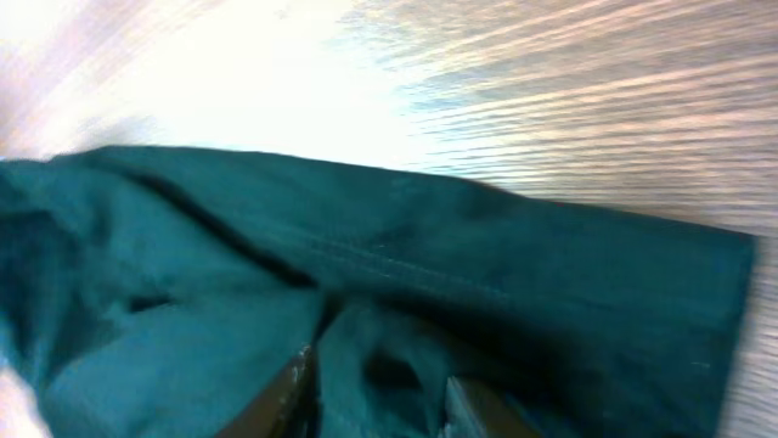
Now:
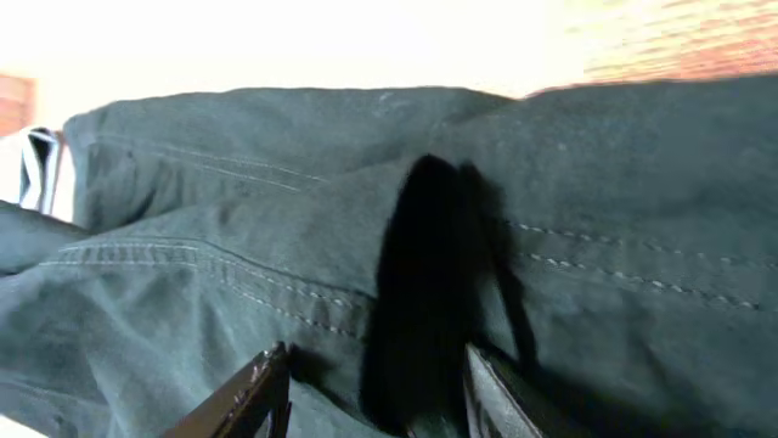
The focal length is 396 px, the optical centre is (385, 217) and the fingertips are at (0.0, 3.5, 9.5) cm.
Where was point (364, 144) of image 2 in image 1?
[378, 221]
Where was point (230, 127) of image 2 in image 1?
[246, 190]
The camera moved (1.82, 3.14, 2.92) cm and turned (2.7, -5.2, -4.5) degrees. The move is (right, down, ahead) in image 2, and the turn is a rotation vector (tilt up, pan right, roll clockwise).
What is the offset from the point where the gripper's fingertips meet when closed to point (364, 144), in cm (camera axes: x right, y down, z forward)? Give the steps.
In image 1: (378, 221)
Lens distortion: small
Corrected for the turn = (378, 221) rotated by (-2.7, 5.2, 4.5) degrees = (413, 241)
Shift in y = 241 - 144 = 97 px
Pixels from centre = 241 - 217 = 24 px
Depth = (focal length * move down - pixels from centre * move ahead) / shift = (396 * 3.14 - 24 * 2.92) / 97 = (1243.44 - 70.08) / 97 = 1173.36 / 97 = 12.1 cm
Right of the camera = (x - centre x) * depth / focal length = (364 - 385) * 12.1 / 396 = -0.6 cm
Down from the camera = (y - centre y) * depth / focal length = (144 - 217) * 12.1 / 396 = -2.2 cm
From the fingertips = (right, down, depth) - fingertips = (-0.6, -2.2, 12.1) - (0.0, 3.5, 9.5) = (-0.6, -5.7, 2.6) cm
If I closed now, would that point be between the fingertips? no
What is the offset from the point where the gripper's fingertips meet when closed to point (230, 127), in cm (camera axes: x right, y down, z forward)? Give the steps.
In image 1: (246, 190)
Lens distortion: small
Corrected for the turn = (246, 190) rotated by (-2.7, 5.2, 4.5) degrees = (287, 200)
Shift in y = 200 - 127 = 73 px
Pixels from centre = 200 - 217 = -17 px
Depth = (focal length * move down - pixels from centre * move ahead) / shift = (396 * 3.14 - (-17) * 2.92) / 73 = (1243.44 - (-49.64)) / 73 = 1293.08 / 73 = 17.7 cm
Right of the camera = (x - centre x) * depth / focal length = (230 - 385) * 17.7 / 396 = -6.9 cm
Down from the camera = (y - centre y) * depth / focal length = (127 - 217) * 17.7 / 396 = -4.0 cm
From the fingertips = (right, down, depth) - fingertips = (-6.9, -4.0, 17.7) - (0.0, 3.5, 9.5) = (-6.9, -7.5, 8.2) cm
If I closed now, would that point be between the fingertips? no
